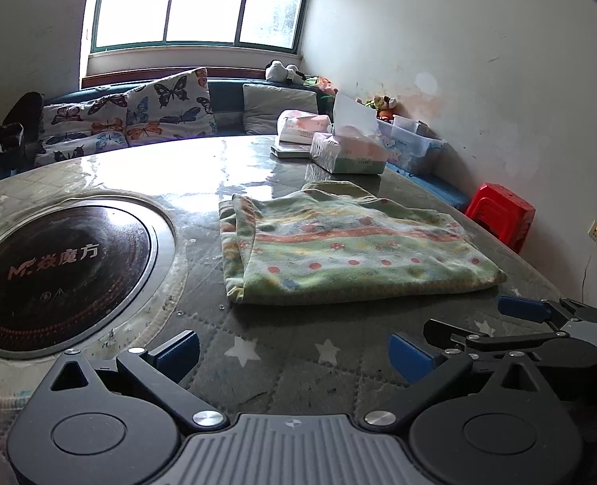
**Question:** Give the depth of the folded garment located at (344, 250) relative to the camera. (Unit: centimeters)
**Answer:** Approximately 27.3 cm.

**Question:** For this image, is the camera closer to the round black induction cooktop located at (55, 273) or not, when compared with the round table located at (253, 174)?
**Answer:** Yes.

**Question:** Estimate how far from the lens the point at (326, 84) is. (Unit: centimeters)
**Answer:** The camera is 231.5 cm from the point at (326, 84).

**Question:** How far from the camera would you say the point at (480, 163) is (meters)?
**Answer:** Estimated at 1.484 m.

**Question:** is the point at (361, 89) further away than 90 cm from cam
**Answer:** Yes.

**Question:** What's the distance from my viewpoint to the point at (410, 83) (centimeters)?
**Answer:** I'd estimate 177.0 cm.

